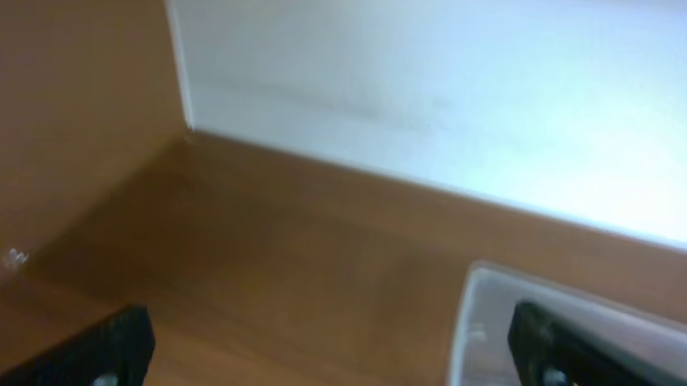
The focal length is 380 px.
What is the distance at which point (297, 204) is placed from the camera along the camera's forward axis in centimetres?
66.2

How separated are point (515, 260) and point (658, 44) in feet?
1.129

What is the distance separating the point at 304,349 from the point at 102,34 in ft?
1.865

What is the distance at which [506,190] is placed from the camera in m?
0.691

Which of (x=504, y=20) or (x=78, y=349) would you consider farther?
(x=504, y=20)

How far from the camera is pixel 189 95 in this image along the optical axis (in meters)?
0.782

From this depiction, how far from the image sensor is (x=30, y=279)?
509 mm

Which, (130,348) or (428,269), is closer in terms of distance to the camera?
(130,348)

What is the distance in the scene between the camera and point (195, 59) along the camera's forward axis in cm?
72.0

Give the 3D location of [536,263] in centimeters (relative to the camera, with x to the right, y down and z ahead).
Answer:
(30.2, 11.1, 59.6)

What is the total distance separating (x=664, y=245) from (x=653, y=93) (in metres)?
0.280

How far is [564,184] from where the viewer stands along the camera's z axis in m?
0.649

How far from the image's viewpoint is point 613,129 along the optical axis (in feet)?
1.867

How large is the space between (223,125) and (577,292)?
2.331 ft

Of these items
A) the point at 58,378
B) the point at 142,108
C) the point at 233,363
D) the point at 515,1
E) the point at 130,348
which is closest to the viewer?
the point at 58,378

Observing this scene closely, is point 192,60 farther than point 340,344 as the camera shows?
Yes

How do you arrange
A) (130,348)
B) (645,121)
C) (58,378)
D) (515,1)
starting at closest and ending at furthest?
(58,378)
(130,348)
(515,1)
(645,121)

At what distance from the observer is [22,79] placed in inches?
19.00

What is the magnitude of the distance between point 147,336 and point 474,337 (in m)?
0.479

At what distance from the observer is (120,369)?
0.265ft

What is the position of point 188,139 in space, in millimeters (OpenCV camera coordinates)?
(-331, -114, 793)

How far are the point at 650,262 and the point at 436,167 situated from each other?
0.369 metres

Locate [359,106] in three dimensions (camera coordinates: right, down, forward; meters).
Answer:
(0.028, -0.155, 0.673)
